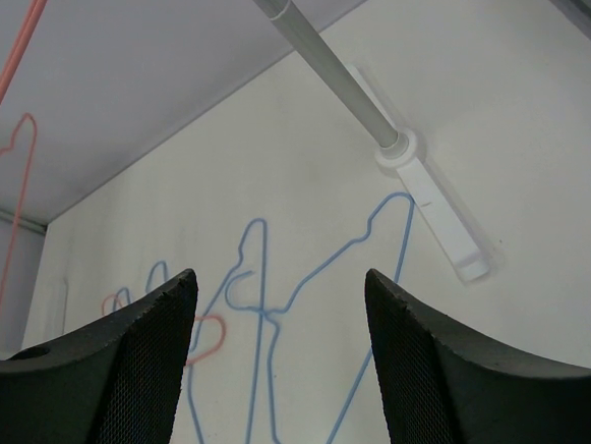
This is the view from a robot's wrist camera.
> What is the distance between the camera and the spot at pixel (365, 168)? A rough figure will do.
0.53 m.
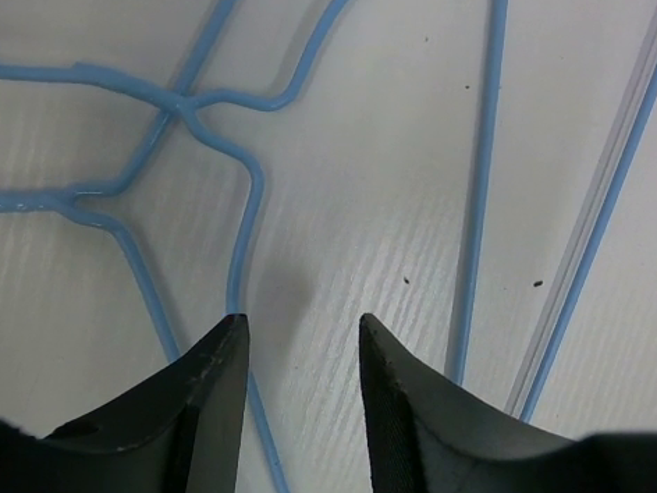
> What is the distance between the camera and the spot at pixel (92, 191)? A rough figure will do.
0.15 m.
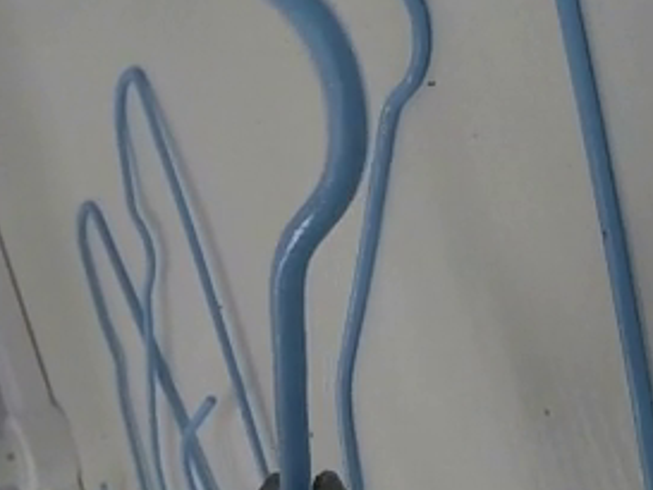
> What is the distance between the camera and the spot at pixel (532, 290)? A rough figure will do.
0.20 m.
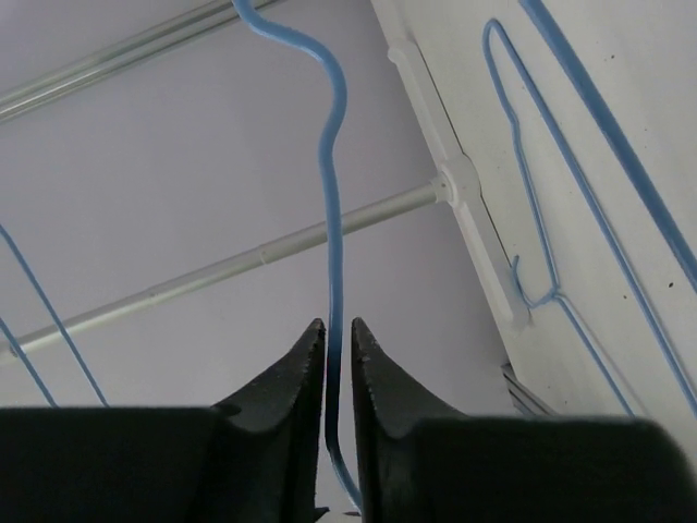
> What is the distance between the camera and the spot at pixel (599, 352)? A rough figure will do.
0.34 m.
